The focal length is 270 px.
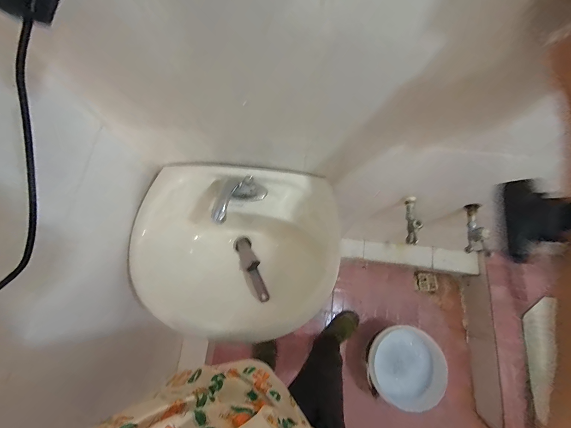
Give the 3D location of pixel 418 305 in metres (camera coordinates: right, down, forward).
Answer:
(0.631, 0.434, 1.299)

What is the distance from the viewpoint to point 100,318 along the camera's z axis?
0.579m

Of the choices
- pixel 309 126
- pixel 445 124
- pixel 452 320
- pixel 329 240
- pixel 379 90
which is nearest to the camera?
pixel 379 90

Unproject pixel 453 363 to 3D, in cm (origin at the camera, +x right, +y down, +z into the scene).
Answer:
(71.5, 63.4, 116.4)

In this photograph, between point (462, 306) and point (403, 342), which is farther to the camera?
point (462, 306)

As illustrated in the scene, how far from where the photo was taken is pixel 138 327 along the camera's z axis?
0.841m

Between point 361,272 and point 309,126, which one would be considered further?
point 361,272

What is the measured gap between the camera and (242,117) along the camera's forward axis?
566 mm

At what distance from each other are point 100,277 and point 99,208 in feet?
0.470

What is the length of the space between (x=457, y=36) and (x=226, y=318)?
2.079 feet

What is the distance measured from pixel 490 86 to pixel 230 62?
1.264 feet

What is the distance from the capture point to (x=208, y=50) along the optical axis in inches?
17.21

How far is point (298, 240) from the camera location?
2.234 feet

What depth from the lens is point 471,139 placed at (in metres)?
0.457

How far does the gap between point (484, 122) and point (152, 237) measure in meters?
0.692

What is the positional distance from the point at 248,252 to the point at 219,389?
394mm

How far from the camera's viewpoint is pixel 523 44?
0.286 meters

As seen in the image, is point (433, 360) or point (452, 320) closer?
point (433, 360)

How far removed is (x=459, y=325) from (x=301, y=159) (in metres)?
1.167

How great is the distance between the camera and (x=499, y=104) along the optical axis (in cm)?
37.4

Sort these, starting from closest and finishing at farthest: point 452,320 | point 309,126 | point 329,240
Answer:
1. point 309,126
2. point 329,240
3. point 452,320

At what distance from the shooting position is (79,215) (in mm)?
514

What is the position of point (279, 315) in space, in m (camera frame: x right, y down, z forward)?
(-0.013, 0.224, 0.604)
